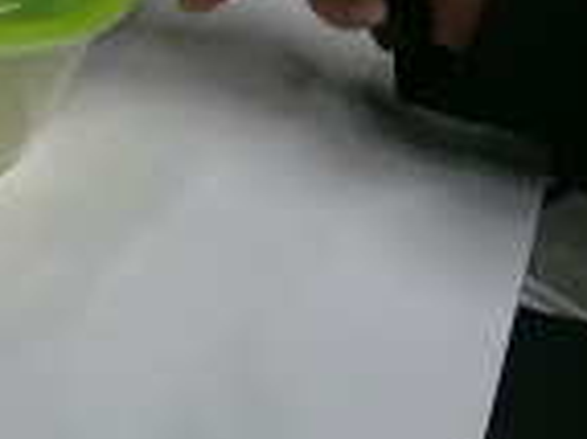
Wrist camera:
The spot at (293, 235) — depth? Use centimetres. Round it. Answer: Roughly 28 cm.
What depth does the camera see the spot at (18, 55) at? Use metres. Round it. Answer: I'd estimate 0.20 m.
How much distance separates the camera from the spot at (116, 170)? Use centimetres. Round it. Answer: Estimated at 27 cm.
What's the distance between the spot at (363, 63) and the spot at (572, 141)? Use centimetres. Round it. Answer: The distance is about 9 cm.
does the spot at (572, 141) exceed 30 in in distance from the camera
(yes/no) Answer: no
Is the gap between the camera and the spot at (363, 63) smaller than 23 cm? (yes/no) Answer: no
